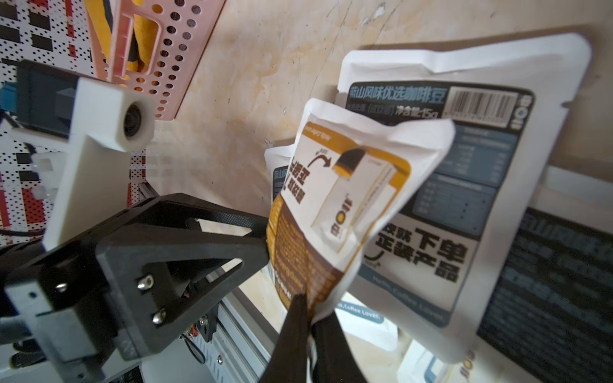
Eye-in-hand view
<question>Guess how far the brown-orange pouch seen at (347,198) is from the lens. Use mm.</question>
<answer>The brown-orange pouch seen at (347,198) sits about 86 millimeters away.</answer>
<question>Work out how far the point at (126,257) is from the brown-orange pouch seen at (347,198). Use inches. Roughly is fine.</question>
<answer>I get 4 inches.</answer>
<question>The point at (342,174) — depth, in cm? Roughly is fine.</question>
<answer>About 9 centimeters from the camera.</answer>
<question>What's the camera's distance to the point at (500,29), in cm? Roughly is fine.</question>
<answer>The point at (500,29) sits about 9 centimeters away.</answer>
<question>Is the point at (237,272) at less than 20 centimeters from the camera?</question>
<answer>Yes</answer>
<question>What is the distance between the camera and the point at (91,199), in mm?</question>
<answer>I'd estimate 117 millimeters.</answer>
